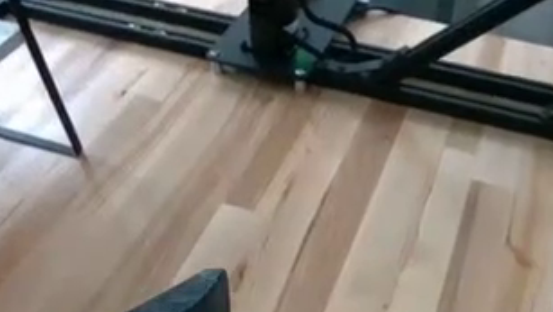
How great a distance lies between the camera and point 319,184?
57.7 centimetres

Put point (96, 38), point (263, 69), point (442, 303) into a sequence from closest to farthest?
point (442, 303) < point (263, 69) < point (96, 38)

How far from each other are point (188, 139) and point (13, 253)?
0.198 meters

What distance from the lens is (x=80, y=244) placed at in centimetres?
54.1

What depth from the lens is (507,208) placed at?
1.778ft

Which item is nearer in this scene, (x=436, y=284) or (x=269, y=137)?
(x=436, y=284)

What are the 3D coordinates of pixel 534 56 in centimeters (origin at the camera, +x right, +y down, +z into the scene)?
(32.7, -12.7, 71.5)

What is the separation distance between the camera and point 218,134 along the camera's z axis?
63.8 centimetres

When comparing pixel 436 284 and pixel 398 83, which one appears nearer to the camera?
pixel 436 284

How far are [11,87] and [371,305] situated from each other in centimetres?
48.9

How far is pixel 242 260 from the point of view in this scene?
0.516 metres

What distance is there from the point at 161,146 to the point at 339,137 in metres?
0.186

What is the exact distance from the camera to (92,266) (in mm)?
522

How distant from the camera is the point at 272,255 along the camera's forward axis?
519 mm

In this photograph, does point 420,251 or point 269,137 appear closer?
point 420,251

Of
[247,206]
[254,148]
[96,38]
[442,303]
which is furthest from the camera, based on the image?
[96,38]

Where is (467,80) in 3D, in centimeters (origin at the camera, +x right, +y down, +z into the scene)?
(22.2, -8.8, 66.4)

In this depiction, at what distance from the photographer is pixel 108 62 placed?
74.3 centimetres

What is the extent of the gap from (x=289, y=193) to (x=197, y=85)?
205 millimetres

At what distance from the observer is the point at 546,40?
203.3 centimetres

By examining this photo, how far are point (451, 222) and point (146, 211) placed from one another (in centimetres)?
28.6

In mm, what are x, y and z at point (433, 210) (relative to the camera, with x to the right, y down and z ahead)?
(151, 52, 545)

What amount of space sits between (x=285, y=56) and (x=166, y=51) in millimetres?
157
